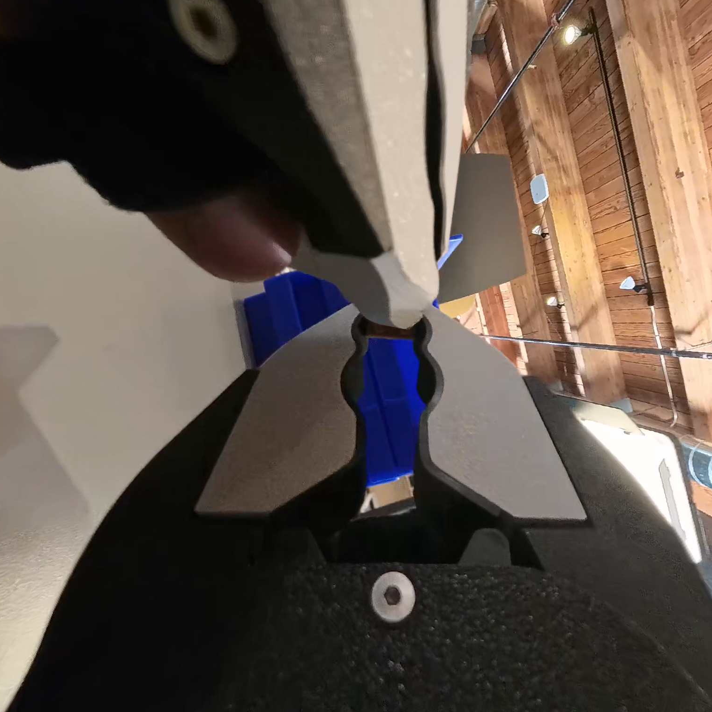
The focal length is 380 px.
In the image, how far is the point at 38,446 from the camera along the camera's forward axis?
11.8cm

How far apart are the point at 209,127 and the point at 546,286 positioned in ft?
16.95

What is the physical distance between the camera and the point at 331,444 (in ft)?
0.26

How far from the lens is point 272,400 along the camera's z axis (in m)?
0.09

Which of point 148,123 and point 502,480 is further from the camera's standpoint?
point 502,480

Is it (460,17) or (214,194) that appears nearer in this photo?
(214,194)

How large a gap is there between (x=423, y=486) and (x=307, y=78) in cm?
6.9

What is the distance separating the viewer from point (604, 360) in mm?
3525

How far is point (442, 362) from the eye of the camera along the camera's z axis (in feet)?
0.32

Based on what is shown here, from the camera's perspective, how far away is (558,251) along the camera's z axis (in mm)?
3439

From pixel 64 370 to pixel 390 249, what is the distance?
0.12 metres

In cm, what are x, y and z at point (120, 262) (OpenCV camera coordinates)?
(-10.5, -4.3, 18.1)

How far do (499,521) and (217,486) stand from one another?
0.05 meters

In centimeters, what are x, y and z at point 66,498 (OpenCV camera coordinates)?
(-8.4, 4.2, 12.4)

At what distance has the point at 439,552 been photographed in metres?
0.16

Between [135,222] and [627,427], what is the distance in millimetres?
719

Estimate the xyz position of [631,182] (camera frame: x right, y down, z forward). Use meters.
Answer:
(2.280, -1.433, 2.808)

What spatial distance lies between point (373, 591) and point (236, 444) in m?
0.04

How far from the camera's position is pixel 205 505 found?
69 millimetres

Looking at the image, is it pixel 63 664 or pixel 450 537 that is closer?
pixel 63 664

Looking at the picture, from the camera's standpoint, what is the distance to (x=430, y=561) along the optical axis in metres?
0.17
